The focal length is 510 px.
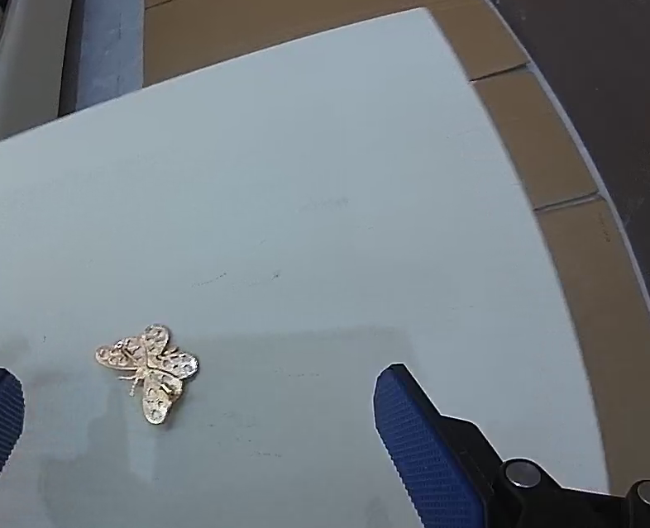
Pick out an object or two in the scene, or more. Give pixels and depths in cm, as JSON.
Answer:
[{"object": "brooch", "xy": [150, 368], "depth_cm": 18.8}]

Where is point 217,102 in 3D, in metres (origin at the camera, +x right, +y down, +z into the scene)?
(-0.052, -0.081, 0.240)

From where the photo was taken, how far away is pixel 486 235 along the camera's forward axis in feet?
0.63

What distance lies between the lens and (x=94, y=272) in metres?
0.21

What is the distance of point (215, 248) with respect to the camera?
20.8cm

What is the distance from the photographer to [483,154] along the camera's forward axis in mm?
206

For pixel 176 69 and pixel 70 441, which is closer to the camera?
pixel 70 441

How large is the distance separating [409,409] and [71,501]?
0.15 metres

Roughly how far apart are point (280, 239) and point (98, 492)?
4.96 inches

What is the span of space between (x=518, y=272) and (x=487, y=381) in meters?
0.04

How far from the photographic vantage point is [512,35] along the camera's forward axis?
31.80 inches

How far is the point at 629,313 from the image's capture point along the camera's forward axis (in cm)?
60.3

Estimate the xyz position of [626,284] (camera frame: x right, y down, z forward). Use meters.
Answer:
(0.427, 0.033, 0.619)

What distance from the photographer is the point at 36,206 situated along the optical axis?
231 millimetres

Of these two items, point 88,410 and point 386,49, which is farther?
point 386,49

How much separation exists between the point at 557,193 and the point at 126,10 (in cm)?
97.1

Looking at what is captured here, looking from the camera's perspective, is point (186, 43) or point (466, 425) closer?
point (466, 425)

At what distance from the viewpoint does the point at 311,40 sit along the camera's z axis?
24.7 cm
